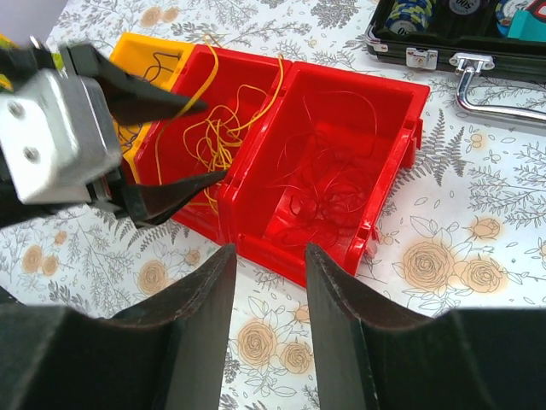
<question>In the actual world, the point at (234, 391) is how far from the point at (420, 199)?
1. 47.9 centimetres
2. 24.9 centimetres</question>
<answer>2</answer>
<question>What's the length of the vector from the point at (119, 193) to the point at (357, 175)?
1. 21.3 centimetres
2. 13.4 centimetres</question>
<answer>1</answer>
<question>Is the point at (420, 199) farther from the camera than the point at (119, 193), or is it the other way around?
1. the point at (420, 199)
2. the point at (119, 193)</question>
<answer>1</answer>
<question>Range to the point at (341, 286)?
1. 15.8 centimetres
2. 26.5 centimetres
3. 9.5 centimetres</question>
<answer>3</answer>
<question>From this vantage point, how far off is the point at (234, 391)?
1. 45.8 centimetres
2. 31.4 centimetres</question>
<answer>2</answer>
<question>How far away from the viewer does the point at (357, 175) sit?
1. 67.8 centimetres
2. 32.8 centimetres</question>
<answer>2</answer>
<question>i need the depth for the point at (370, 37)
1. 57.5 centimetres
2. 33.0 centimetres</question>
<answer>2</answer>
